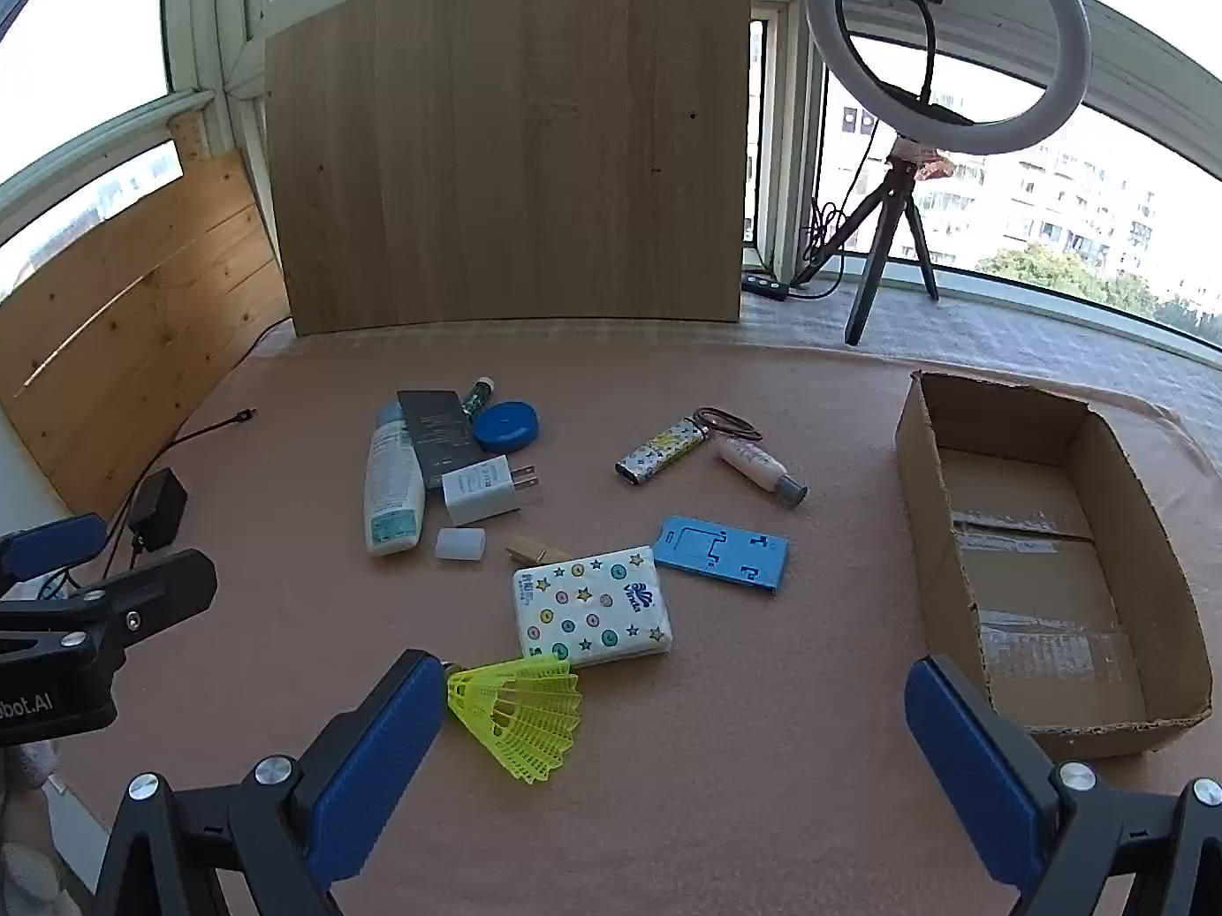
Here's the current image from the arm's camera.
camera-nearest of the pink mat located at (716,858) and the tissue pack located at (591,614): pink mat
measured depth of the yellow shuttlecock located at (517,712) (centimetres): 25.3
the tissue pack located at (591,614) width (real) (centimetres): 7.6
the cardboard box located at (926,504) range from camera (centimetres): 30.2
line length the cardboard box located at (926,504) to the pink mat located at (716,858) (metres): 0.227
